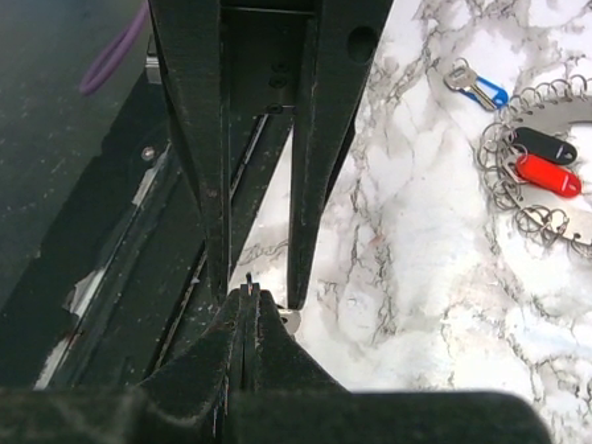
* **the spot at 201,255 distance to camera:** 38 cm.
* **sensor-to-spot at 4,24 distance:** 55 cm.
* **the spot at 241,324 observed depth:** 12 cm.
